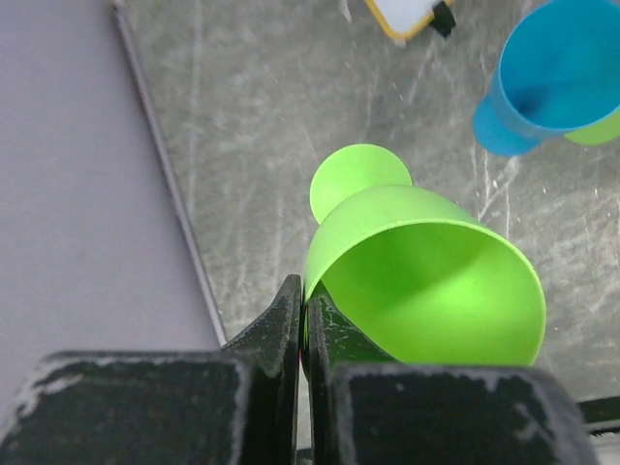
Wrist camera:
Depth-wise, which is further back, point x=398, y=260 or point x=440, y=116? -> point x=440, y=116
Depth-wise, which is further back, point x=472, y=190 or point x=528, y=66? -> point x=472, y=190
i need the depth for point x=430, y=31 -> approximately 41.4 cm
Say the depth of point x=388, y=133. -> approximately 43.2 cm
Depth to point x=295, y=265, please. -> approximately 47.1 cm
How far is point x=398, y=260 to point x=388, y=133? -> approximately 27.7 cm
